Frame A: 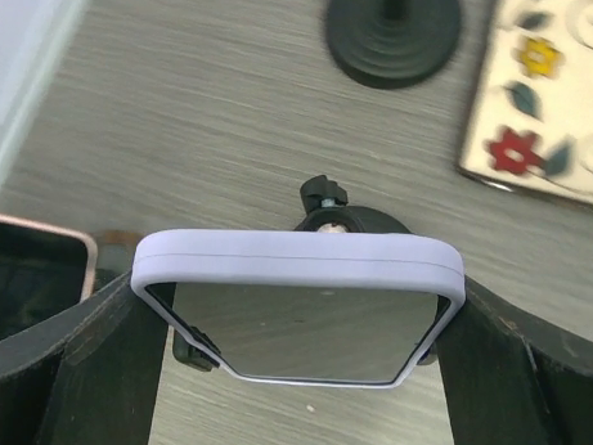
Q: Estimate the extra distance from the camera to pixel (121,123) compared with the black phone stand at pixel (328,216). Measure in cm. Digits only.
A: 6.5
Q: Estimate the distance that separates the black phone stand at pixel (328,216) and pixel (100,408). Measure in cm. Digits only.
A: 26.0
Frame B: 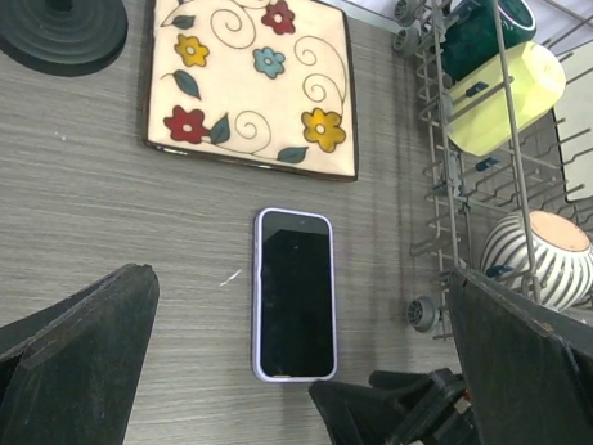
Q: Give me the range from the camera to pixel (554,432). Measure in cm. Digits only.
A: 8.7
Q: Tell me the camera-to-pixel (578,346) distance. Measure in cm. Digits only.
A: 8.5
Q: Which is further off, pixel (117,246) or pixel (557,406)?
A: pixel (117,246)
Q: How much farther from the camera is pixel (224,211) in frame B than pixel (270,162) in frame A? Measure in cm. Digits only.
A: 6.1
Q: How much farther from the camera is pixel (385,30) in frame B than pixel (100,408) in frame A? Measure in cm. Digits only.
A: 51.9
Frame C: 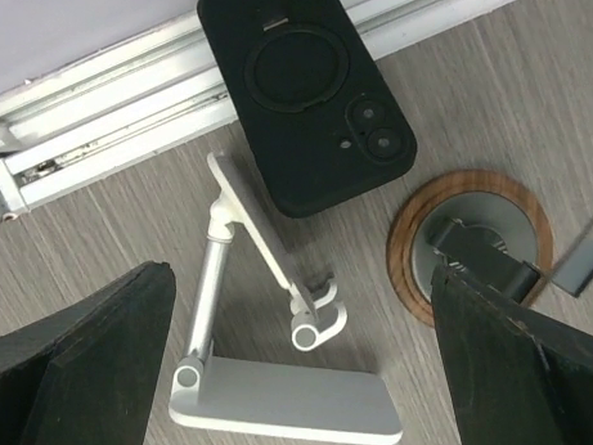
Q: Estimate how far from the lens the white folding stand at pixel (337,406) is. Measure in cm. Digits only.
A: 24.6
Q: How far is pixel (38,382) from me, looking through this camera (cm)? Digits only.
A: 7.5
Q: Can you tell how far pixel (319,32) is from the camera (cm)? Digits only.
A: 26.2
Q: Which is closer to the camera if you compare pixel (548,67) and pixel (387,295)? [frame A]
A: pixel (387,295)
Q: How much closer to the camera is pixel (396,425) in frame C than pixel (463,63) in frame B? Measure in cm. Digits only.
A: 30.0
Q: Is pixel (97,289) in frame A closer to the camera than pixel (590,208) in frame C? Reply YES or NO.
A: NO.
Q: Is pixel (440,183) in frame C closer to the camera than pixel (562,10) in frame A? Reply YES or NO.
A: YES.
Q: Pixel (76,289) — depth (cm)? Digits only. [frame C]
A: 28.1
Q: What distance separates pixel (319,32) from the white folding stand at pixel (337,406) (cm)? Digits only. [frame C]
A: 19.0
